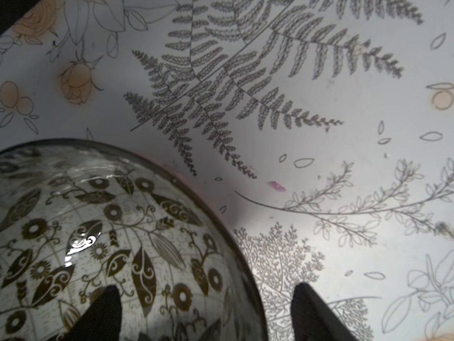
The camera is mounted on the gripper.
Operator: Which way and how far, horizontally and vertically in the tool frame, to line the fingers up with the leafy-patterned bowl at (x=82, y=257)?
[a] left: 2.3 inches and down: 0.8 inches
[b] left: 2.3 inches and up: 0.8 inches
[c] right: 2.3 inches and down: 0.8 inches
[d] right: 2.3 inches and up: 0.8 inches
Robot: a
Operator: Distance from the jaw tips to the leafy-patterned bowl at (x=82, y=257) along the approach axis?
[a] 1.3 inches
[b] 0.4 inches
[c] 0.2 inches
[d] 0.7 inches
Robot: a
